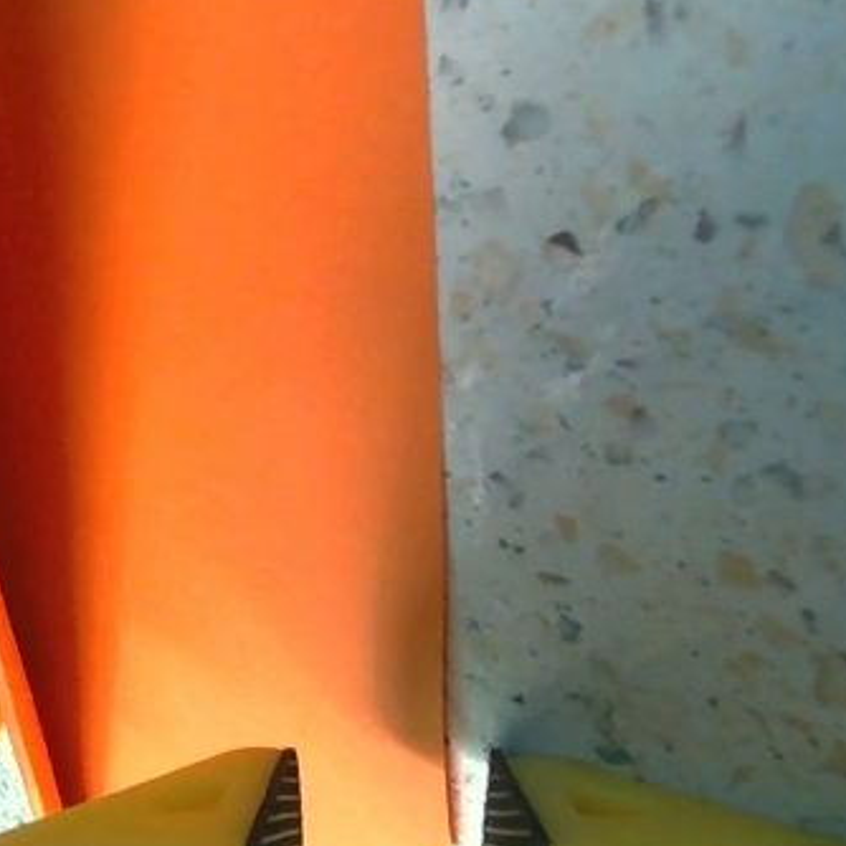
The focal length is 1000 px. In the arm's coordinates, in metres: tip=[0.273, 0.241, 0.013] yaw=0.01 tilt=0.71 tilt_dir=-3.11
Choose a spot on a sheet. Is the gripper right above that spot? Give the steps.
Sheet: at (176, 267)
Spot straight below the gripper: (435, 760)
Gap right in the image ≈ -0.032 m
Gap up in the image ≈ 0.044 m
Image right, in the arm's axes = (cos(yaw), sin(yaw)) = (cos(0.01), sin(0.01)) = (1.000, 0.010)
Image up, in the arm's axes = (-sin(yaw), cos(yaw)) = (-0.010, 1.000)
Move = gap right × image right + gap up × image up = -0.032 × (1.000, 0.010) + 0.044 × (-0.010, 1.000) = (-0.032, 0.044) m
Goal = tip + move = (0.273, 0.241) + (-0.032, 0.044) = (0.241, 0.285) m
Length of the move = √((-0.032)² + 0.044²) = 0.054 m
Lined up (within 0.02 m)? 0.054 ≥ 0.02, so no
